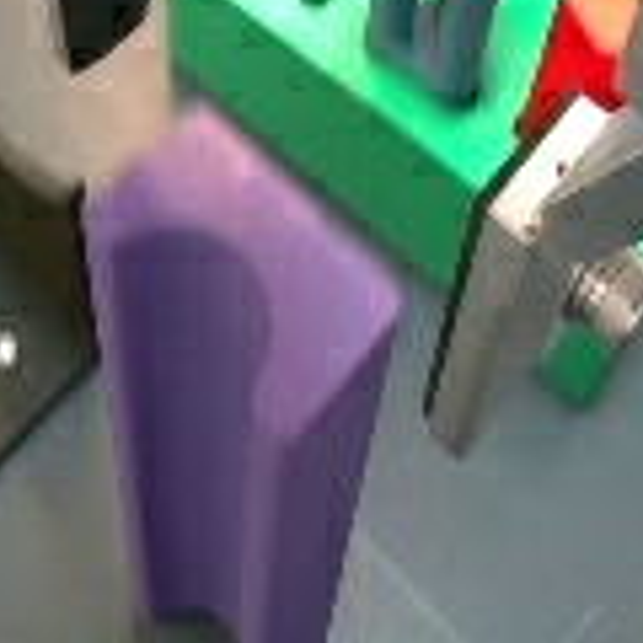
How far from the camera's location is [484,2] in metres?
0.314

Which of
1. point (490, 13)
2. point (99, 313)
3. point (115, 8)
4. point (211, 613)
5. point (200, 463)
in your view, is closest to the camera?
point (115, 8)

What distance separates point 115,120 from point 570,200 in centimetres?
31.8

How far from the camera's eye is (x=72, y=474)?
0.998 feet

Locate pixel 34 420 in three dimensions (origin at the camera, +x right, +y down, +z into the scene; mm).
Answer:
(-109, 28, 308)

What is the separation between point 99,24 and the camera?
0.151 m

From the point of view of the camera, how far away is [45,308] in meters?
0.327

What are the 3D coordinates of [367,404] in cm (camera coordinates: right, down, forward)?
(0.9, 1.3, 17.4)

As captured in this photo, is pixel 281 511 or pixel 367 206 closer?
pixel 281 511

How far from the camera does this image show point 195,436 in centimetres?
21.6

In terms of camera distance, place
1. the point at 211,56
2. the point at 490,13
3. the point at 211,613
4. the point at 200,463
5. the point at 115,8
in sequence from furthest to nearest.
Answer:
the point at 211,56 > the point at 490,13 > the point at 211,613 > the point at 200,463 > the point at 115,8

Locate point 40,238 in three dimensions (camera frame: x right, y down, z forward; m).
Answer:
(-0.105, -0.023, 0.303)

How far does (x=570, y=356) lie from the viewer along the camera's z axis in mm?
332

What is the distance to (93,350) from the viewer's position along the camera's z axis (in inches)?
12.69

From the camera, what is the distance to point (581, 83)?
0.299 m

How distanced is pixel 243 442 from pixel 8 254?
0.176 metres

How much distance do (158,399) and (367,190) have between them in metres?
0.179

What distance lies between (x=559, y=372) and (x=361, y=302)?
0.197 meters

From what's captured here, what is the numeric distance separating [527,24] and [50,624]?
26.7 cm

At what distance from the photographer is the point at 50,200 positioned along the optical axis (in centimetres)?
27.9

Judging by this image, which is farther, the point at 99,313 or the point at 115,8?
the point at 99,313

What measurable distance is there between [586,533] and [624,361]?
6.5cm

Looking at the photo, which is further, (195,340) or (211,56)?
(211,56)
